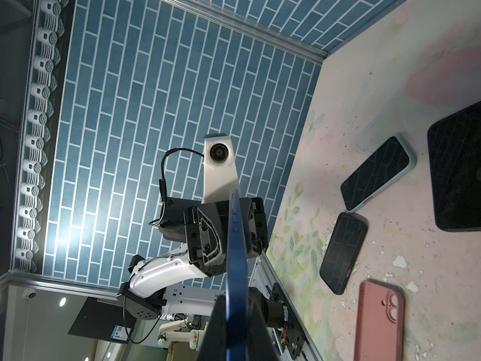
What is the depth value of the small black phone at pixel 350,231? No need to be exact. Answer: Roughly 41 centimetres
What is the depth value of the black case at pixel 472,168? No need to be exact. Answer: Roughly 25 centimetres
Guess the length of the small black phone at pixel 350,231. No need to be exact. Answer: Roughly 15 centimetres
